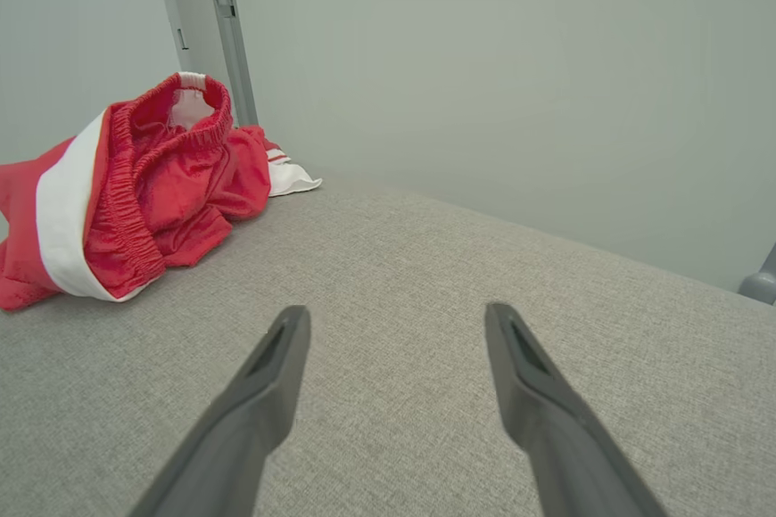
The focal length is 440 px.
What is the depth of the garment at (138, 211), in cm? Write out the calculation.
Physical span ≈ 11.5 cm
Endpoints: (90, 123), (169, 268)
Span in the image = sqrt((169 - 90)^2 + (268 - 123)^2) = 165 px
Depth = focal length * physical span / span in the image = 440 * 11.5 / 165 = 30.7 cm
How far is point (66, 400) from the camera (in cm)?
23.8
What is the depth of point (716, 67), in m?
0.484
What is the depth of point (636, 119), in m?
0.558
